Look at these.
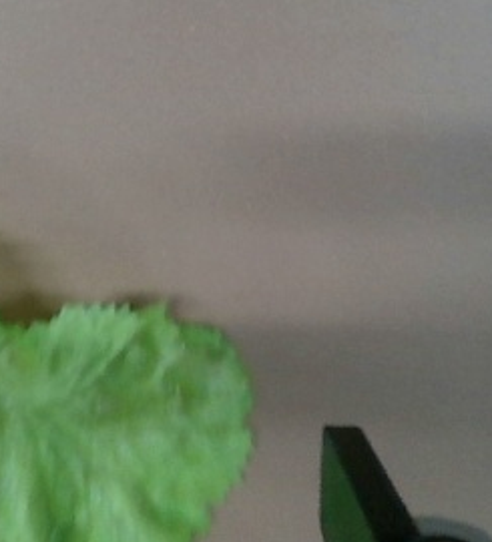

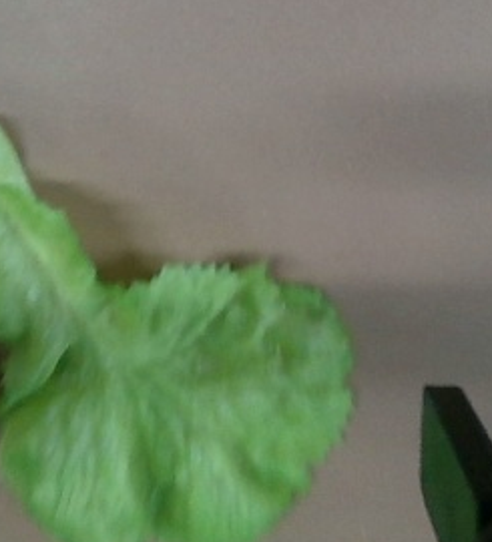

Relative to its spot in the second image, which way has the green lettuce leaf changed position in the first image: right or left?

left

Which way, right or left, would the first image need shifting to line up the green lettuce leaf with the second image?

right

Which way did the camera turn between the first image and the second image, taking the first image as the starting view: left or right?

left

